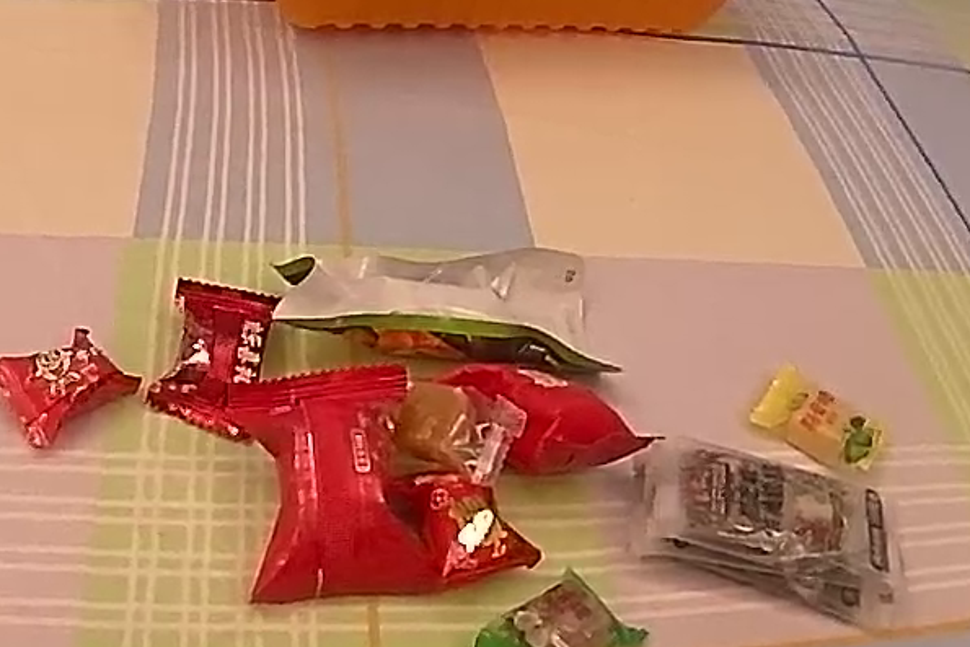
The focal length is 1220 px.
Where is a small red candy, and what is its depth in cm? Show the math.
Pixel: (70, 380)
Edge pixels: (10, 410), (102, 352)
Apparent size = sqrt((102 - 10)^2 + (410 - 352)^2) = 109 px
True size: about 3.3 cm
Distance = focal length * true size / apparent size = 1220 * 3.3 / 109 = 36.9 cm
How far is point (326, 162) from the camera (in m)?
0.474
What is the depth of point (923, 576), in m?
0.371
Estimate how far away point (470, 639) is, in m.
0.333
